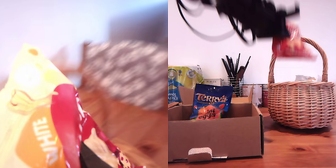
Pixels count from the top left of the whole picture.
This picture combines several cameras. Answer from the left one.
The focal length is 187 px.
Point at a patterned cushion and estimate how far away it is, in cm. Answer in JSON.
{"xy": [132, 70], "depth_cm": 54.8}
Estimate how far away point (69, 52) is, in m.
0.73
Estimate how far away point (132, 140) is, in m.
0.45
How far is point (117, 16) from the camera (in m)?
0.87
